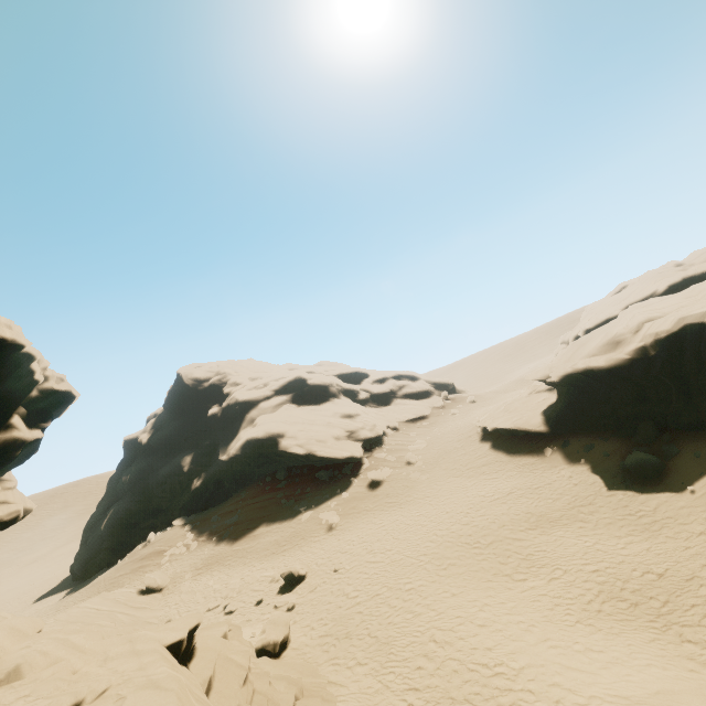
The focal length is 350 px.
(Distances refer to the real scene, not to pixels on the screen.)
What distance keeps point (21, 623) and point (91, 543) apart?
4281cm

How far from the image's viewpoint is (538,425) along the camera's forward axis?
26.2m

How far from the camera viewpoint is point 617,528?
1606cm

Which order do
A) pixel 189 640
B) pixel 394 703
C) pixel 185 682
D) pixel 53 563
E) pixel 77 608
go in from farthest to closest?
pixel 53 563, pixel 77 608, pixel 394 703, pixel 189 640, pixel 185 682

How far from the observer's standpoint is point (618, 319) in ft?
86.2

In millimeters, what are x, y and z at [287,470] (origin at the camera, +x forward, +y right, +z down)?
(35938, -6682, 11960)

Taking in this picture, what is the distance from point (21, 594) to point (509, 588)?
64.6m

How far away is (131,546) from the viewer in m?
39.0

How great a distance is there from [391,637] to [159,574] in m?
22.0

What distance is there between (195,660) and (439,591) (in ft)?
33.1

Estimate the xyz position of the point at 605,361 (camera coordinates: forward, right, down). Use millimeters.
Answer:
(21531, 15375, 505)

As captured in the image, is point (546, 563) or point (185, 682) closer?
point (185, 682)

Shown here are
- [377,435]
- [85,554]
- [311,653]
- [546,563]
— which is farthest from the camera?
[85,554]

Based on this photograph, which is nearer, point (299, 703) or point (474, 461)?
point (299, 703)

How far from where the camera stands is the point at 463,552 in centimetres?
1755

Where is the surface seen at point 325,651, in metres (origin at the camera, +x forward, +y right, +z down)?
(13.77, -1.05, 11.64)

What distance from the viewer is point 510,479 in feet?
78.0

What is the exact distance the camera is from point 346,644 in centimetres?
1374

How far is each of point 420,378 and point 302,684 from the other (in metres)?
44.0

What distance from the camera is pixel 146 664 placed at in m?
7.37

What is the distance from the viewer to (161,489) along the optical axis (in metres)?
41.5

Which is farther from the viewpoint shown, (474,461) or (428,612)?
(474,461)

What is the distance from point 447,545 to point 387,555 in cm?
334
